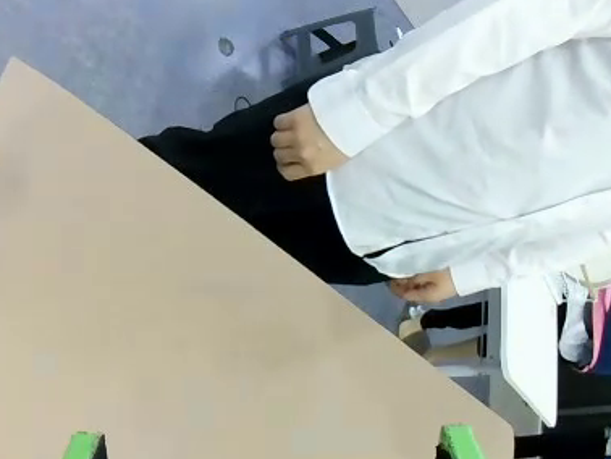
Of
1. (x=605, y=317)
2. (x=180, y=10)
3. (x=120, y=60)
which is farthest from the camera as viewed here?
(x=605, y=317)

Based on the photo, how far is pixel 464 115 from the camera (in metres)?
0.657

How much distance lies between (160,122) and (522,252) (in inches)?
46.51

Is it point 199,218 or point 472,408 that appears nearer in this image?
point 199,218

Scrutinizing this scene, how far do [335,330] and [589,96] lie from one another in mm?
389

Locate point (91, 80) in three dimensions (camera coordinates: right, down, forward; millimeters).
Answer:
(-557, -404, 1450)

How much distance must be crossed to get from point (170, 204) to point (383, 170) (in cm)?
32.5

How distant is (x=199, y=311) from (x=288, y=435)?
16.2cm

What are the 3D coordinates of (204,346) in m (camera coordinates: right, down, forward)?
(-0.083, 0.096, 0.472)

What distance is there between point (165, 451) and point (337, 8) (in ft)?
8.591

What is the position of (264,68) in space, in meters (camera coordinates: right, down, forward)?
(-0.146, -0.596, 2.117)

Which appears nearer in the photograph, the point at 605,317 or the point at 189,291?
the point at 189,291

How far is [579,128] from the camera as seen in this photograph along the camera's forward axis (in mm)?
615

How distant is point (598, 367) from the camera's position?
2115mm

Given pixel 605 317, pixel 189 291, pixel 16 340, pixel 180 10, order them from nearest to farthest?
pixel 16 340, pixel 189 291, pixel 180 10, pixel 605 317

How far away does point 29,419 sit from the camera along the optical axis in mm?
332

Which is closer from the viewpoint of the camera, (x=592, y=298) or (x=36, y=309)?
(x=36, y=309)

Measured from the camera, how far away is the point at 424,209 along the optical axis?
0.731 m

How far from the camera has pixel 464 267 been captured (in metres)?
0.783

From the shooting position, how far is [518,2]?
52.5 cm

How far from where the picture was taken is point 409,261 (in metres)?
0.792

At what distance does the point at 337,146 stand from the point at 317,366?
227mm

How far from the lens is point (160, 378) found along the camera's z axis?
428mm
